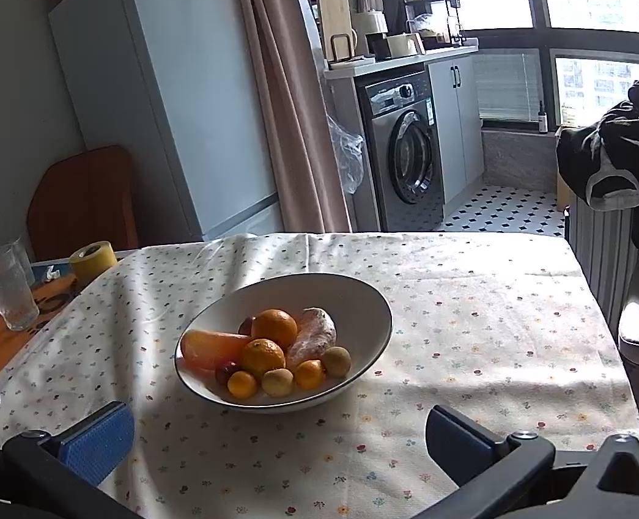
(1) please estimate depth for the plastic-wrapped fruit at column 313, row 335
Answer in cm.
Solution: 41.6
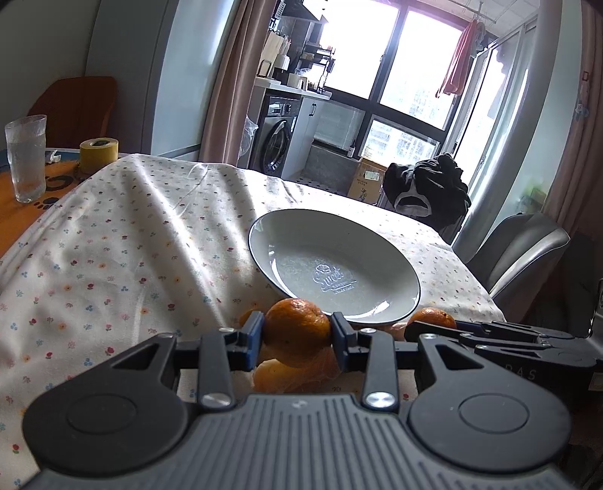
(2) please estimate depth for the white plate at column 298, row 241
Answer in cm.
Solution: 35.7
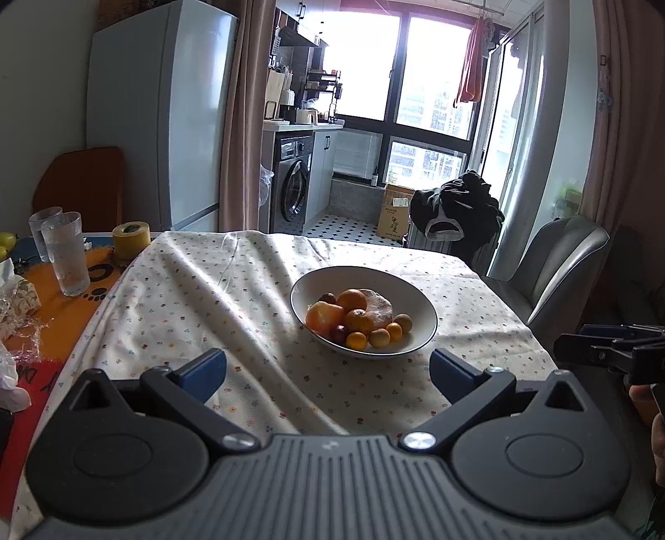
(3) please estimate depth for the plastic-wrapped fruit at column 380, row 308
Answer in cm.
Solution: 43.3
